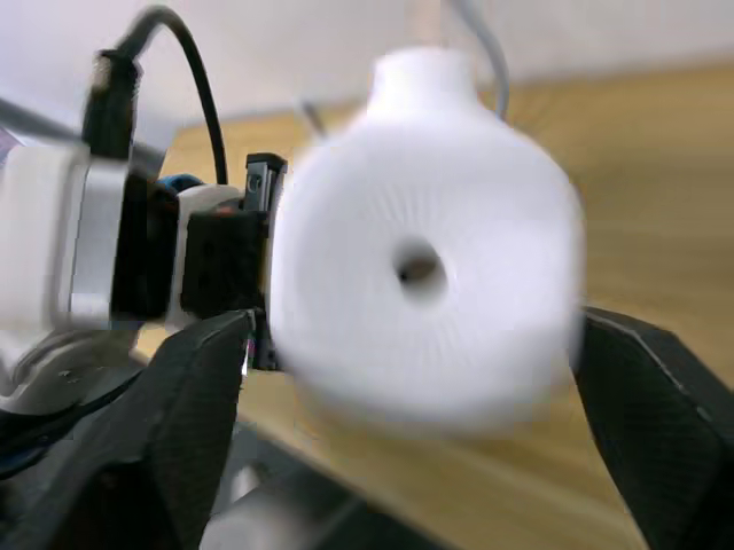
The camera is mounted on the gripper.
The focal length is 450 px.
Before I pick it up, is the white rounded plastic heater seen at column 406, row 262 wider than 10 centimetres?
no
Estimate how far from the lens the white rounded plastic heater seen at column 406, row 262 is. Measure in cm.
8.5 centimetres
